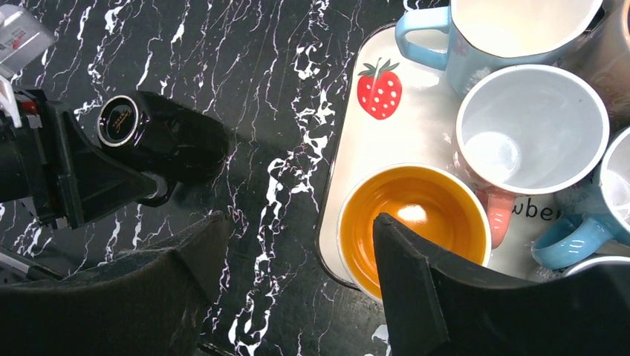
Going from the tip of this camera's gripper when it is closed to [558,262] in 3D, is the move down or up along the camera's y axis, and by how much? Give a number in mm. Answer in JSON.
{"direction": "down", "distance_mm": 32}

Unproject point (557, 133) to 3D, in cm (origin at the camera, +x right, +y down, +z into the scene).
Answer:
(16.4, -3.2, 21.6)

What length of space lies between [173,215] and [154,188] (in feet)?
0.215

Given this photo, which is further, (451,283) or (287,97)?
(287,97)

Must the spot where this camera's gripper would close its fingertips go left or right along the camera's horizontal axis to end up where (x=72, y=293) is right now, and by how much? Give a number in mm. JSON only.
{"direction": "left", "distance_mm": 34}

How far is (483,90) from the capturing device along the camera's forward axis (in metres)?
0.207

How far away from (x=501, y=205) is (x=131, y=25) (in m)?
0.499

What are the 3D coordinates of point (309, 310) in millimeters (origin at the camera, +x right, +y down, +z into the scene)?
(-6, 129, 322)

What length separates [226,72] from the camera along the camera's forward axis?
38.7cm

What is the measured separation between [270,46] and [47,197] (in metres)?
0.264

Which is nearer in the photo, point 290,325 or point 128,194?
point 128,194

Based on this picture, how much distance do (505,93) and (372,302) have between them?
8.30 inches

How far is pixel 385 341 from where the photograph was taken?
0.298 meters

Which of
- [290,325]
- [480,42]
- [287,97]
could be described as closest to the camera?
[480,42]

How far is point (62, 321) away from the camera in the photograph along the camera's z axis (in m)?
0.052

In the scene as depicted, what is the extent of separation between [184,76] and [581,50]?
1.296 feet

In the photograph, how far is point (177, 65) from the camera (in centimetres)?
41.0

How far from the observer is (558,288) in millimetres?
40

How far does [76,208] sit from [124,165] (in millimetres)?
56

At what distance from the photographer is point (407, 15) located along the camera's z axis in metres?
0.228

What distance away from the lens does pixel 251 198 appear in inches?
14.02

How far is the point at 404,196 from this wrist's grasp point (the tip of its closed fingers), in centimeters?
8.9

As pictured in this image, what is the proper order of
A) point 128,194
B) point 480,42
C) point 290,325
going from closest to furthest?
point 480,42 < point 128,194 < point 290,325

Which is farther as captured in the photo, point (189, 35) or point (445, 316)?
point (189, 35)

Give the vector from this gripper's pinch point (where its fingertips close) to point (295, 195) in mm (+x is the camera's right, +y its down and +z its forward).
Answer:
(-14, -3, 193)

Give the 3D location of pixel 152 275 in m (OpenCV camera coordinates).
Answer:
(-0.041, 0.024, 0.080)

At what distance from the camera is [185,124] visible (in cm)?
31.7
